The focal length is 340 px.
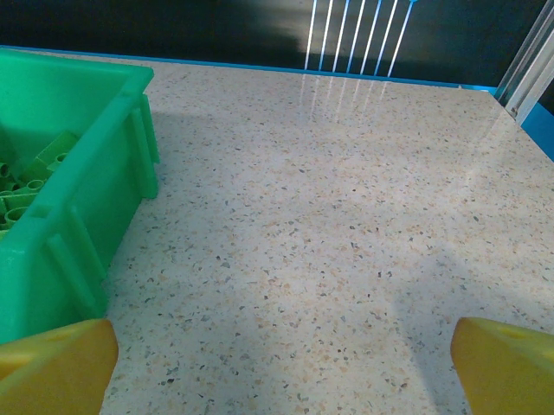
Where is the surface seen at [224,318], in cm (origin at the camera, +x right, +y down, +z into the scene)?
(-2.9, 5.8, 18.1)

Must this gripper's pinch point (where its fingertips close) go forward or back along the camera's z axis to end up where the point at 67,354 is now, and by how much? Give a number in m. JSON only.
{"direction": "back", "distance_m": 0.019}

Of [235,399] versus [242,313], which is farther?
[242,313]

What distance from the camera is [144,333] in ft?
0.562

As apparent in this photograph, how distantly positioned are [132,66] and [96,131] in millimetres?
70

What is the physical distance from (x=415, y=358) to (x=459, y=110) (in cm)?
30.5

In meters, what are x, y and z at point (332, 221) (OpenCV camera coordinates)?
(0.038, 0.008, 0.238)

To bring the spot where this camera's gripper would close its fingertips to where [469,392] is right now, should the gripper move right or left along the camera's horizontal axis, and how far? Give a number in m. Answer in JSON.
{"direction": "right", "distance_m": 0.048}

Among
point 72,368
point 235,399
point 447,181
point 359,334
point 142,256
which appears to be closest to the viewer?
point 72,368

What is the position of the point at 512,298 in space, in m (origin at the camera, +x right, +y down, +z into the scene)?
(0.144, 0.054, 0.206)

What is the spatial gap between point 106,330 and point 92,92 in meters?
0.175

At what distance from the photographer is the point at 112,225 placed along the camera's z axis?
18.9 cm

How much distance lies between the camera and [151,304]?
0.182 metres

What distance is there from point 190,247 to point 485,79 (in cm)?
45.3

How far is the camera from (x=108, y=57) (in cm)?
40.2

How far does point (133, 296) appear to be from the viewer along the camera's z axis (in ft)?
0.606

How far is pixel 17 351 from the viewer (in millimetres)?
72

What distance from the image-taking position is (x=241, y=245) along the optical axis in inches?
8.50

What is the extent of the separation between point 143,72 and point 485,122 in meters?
0.343

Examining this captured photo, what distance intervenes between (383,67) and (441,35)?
7.5cm

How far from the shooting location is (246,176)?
0.862ft

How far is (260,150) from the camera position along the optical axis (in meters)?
0.288

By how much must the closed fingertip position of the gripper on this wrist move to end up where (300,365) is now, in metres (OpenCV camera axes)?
(0.010, 0.042, 0.074)

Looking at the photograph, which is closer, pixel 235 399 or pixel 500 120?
pixel 235 399

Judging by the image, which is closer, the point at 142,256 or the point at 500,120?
the point at 142,256

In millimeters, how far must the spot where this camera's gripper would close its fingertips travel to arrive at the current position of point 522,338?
57

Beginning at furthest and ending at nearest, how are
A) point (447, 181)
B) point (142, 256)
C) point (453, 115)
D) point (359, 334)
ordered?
1. point (453, 115)
2. point (447, 181)
3. point (142, 256)
4. point (359, 334)
